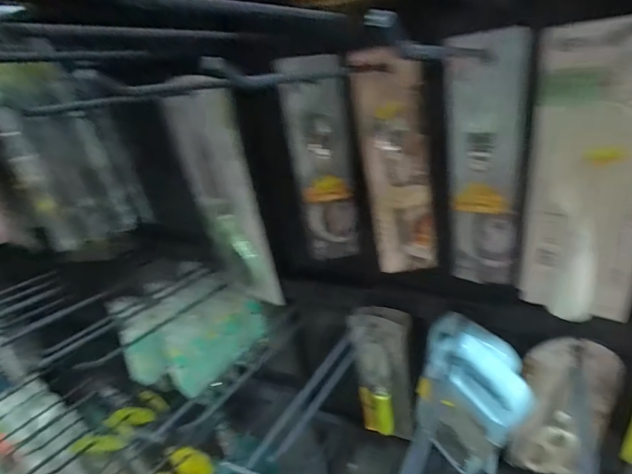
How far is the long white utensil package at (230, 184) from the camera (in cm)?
46.7
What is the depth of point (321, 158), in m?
0.464
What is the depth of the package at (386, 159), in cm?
42.6
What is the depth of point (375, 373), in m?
0.606
